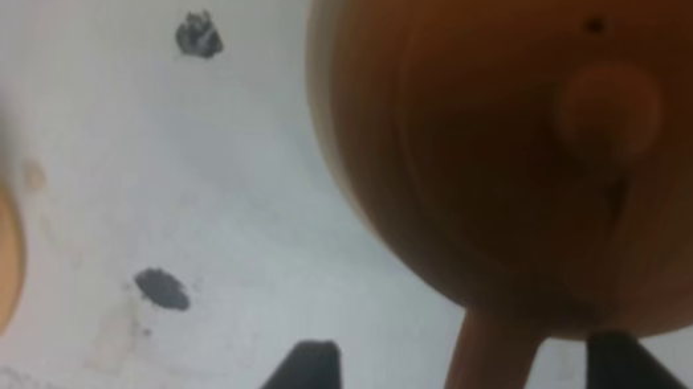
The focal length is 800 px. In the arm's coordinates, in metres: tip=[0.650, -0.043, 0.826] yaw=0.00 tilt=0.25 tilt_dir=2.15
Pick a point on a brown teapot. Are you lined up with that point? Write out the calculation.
Brown teapot: pixel (570, 102)
Going straight down, the gripper lands at: (449, 340)
Offset right in the picture ≈ 0.016 m
Offset up in the picture ≈ 0.041 m
Picture right, in the arm's axes = (cos(yaw), sin(yaw)) = (cos(0.00), sin(0.00)) = (1.000, 0.000)
Picture up, in the arm's axes = (-sin(yaw), cos(yaw)) = (0.000, 1.000)
Move = offset right × picture right + offset up × picture up = 0.016 × (1.000, 0.000) + 0.041 × (0.000, 1.000) = (0.016, 0.041) m
New position = tip + move = (0.650, -0.043) + (0.016, 0.041) = (0.666, -0.002) m
Length of the move = √(0.016² + 0.041²) = 0.044 m
Lined up (within 0.02 m)? 0.044 ≥ 0.02, so no
